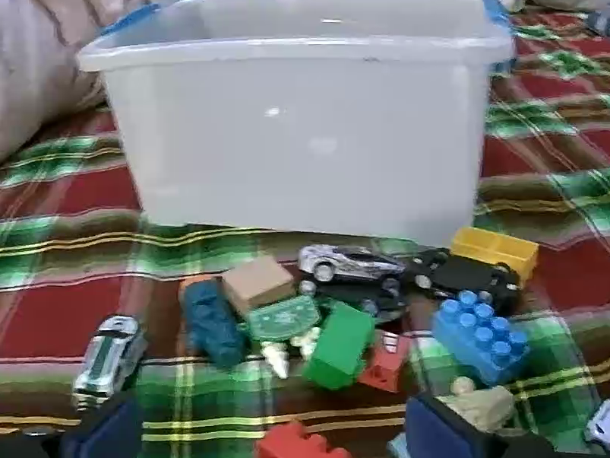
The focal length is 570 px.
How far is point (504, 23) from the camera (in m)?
0.30
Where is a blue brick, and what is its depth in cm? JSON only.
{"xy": [481, 339], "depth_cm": 25.7}
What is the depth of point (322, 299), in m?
0.30
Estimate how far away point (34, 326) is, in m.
0.33
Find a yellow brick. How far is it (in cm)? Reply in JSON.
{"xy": [497, 252], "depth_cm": 30.9}
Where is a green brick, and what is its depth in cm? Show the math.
Location: (337, 347)
Edge pixels: (325, 387), (358, 310)
Size in pixels = √((358 - 325)² + (387 - 310)²) = 84 px
True size ≈ 3.9 cm
Distance from the camera = focal length × true size / size in pixels = 570 × 3.9 / 84 = 26.5 cm
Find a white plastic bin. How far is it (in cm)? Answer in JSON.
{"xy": [311, 130], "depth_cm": 32.1}
